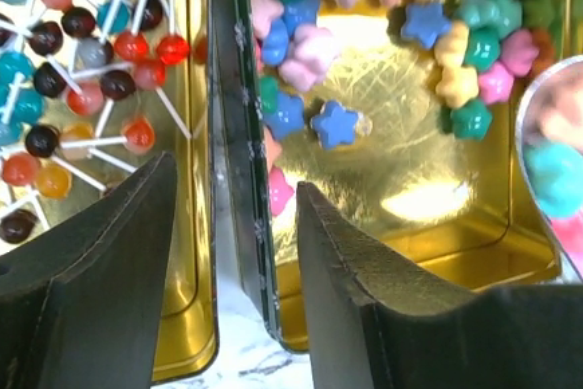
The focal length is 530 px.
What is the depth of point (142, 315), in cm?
10.2
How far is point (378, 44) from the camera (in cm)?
27.1
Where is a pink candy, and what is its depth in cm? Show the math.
Position in the image: (282, 191)
Endpoints: (280, 169), (282, 209)
Size in the image = sqrt((282 - 280)**2 + (209 - 169)**2) = 40 px
Real size ~ 2.0 cm
Depth = focal length * real size / size in the image = 530 * 2.0 / 40 = 26.5 cm
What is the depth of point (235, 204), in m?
0.259
